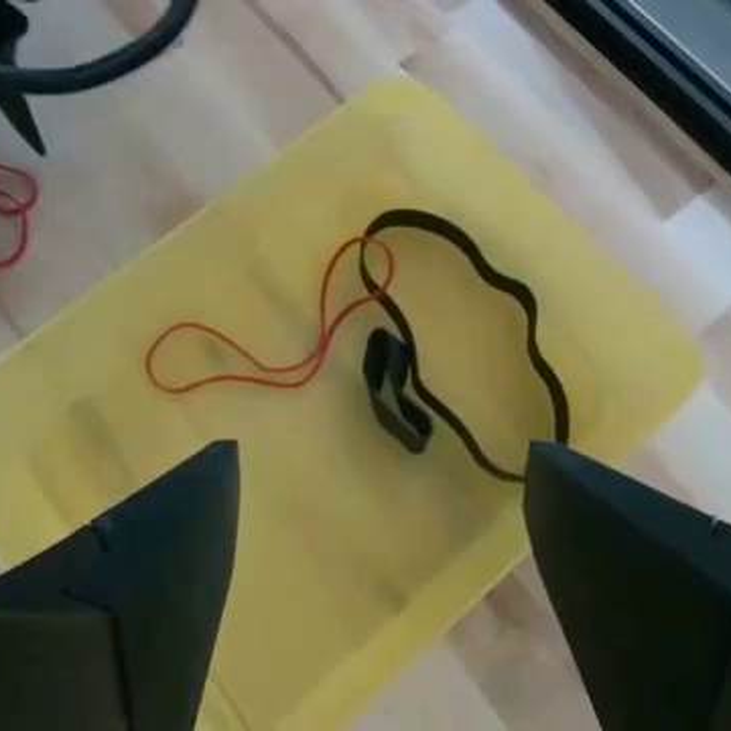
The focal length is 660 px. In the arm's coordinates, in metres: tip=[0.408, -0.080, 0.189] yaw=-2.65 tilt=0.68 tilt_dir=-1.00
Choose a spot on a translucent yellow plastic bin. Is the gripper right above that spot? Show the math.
Translucent yellow plastic bin: at (382, 530)
Going straight down, the gripper lands at: (382, 544)
Offset right in the picture ≈ 0.000 m
Offset up in the picture ≈ 0.006 m
Picture right, in the arm's axes = (cos(yaw), sin(yaw)) = (cos(-2.65), sin(-2.65)) = (-0.882, -0.472)
Picture up, in the arm's axes = (-sin(yaw), cos(yaw)) = (0.472, -0.882)
Move = offset right × picture right + offset up × picture up = 0.000 × (-0.882, -0.472) + 0.006 × (0.472, -0.882) = (0.003, -0.005) m
New position = tip + move = (0.408, -0.080) + (0.003, -0.005) = (0.411, -0.085) m
Distance to move = √(0.003² + (-0.005)²) = 0.006 m
Lined up (within 0.02 m)? 0.006 < 0.02, so yes
